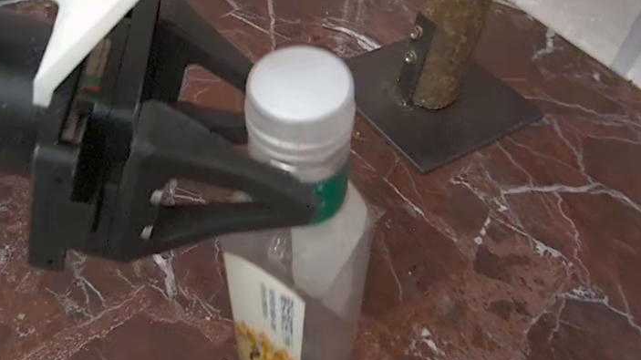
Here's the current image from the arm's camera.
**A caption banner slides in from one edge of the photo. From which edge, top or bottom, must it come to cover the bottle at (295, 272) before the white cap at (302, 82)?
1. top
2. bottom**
2

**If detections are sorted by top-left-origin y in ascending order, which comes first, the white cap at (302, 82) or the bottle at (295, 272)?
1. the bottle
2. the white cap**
2

